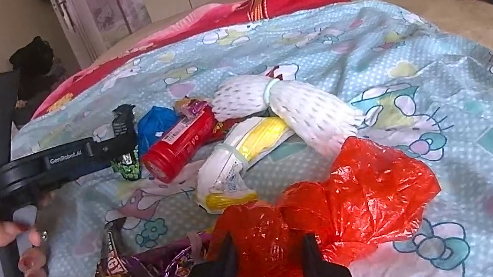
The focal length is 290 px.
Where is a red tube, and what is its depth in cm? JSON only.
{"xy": [179, 145], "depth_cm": 25.2}
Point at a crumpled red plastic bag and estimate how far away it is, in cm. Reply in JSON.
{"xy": [348, 201], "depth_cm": 14.3}
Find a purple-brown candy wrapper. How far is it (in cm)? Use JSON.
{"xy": [141, 266], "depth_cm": 14.9}
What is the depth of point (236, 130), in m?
0.218
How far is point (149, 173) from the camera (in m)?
0.264
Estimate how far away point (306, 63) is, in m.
0.353
